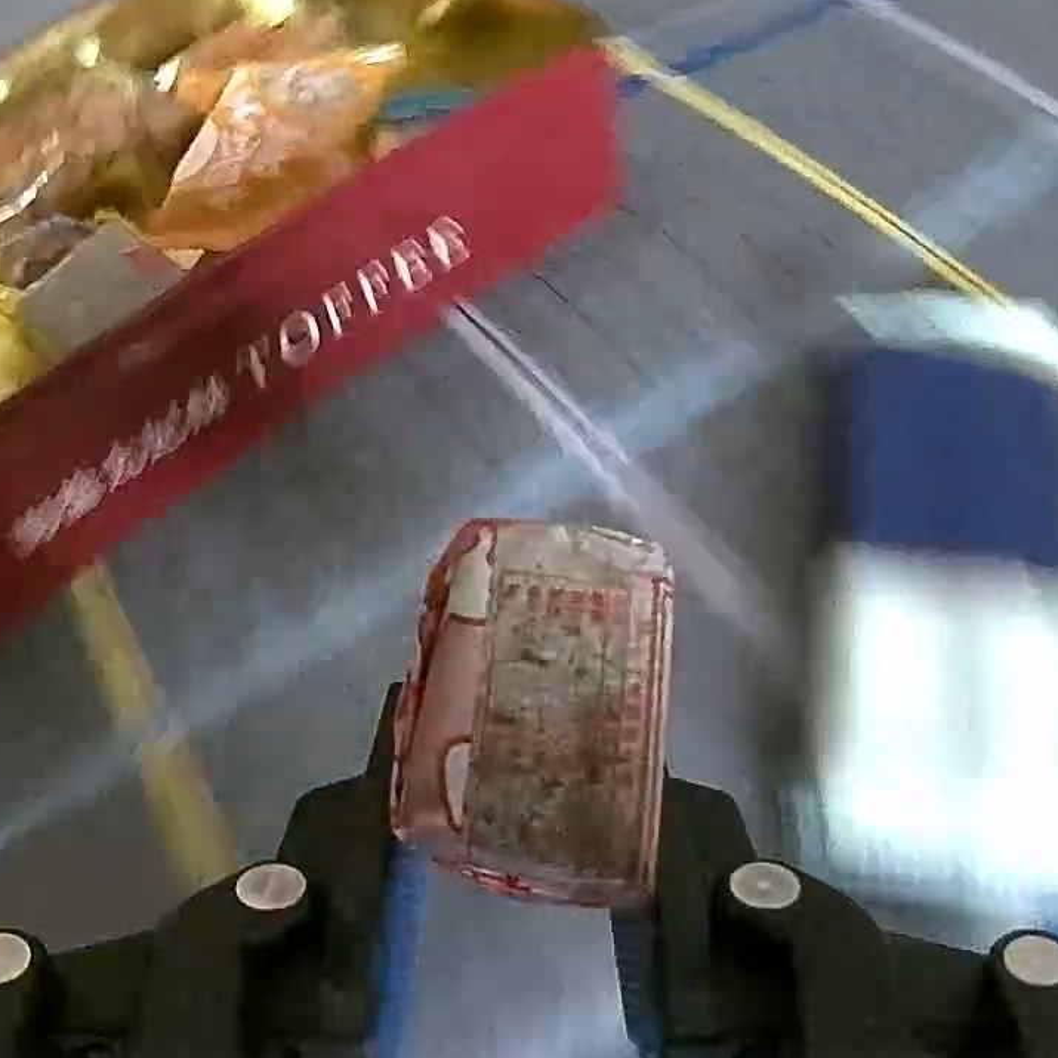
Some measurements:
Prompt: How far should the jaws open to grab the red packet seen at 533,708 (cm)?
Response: Roughly 2.4 cm.

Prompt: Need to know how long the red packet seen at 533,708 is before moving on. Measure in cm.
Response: Roughly 3.5 cm.

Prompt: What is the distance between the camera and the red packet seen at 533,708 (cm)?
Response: Roughly 7.9 cm.

